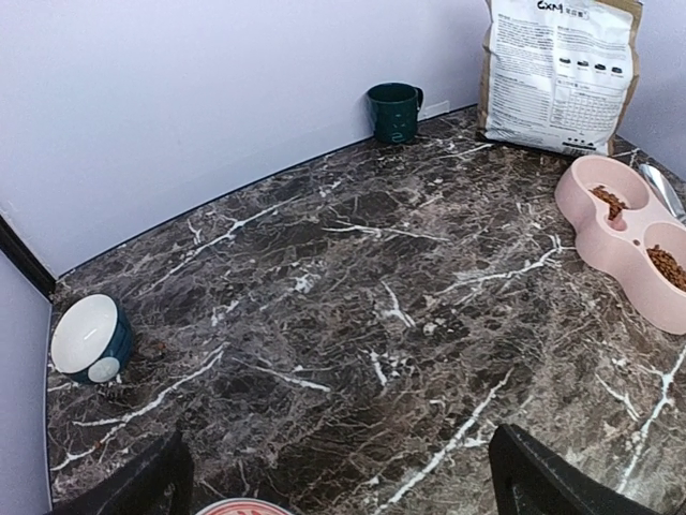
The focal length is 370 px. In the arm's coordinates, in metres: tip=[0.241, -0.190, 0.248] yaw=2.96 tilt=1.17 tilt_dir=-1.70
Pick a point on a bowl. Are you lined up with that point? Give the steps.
Bowl: at (91, 346)
Spot straight below the gripper: (371, 509)
Offset right in the image ≈ -0.344 m
Offset up in the image ≈ 0.163 m
Image right, in the arm's axes = (cos(yaw), sin(yaw)) = (cos(2.96), sin(2.96)) = (-0.984, 0.181)
Image up, in the arm's axes = (-sin(yaw), cos(yaw)) = (-0.181, -0.984)
Move = offset right * image right + offset up * image up = -0.344 * (-0.984, 0.181) + 0.163 * (-0.181, -0.984) = (0.309, -0.223) m
Goal = tip + move = (0.241, -0.190) + (0.309, -0.223) = (0.550, -0.413) m
Length of the move = sqrt(0.309^2 + (-0.223)^2) = 0.381 m
Lined up (within 0.02 m)? 0.381 >= 0.02, so no
